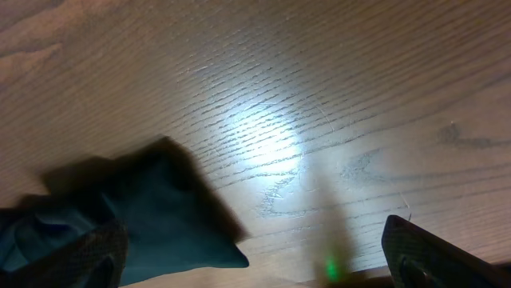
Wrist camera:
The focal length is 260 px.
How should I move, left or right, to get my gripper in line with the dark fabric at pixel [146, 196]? left
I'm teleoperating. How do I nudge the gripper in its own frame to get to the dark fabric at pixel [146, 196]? Left: 0.093 metres / down: 0.064 metres / forward: 0.112 metres
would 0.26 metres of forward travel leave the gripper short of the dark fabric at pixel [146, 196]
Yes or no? No
